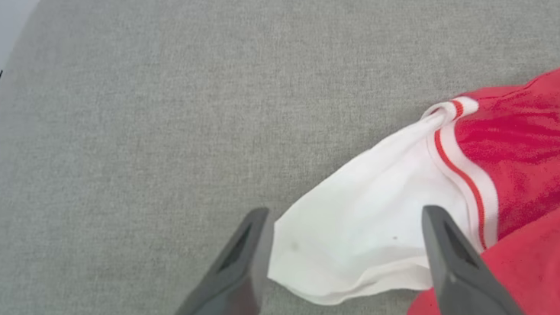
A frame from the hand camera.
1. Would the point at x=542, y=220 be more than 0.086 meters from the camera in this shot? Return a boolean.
True
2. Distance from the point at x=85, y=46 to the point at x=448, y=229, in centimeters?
They're about 30.3 centimeters apart.
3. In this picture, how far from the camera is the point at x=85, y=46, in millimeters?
Depth: 307 millimeters.
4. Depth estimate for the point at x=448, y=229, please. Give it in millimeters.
Looks like 88 millimeters.
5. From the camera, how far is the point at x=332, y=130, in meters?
Around 0.242 meters.
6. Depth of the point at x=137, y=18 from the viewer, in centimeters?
31.1 centimeters or so.
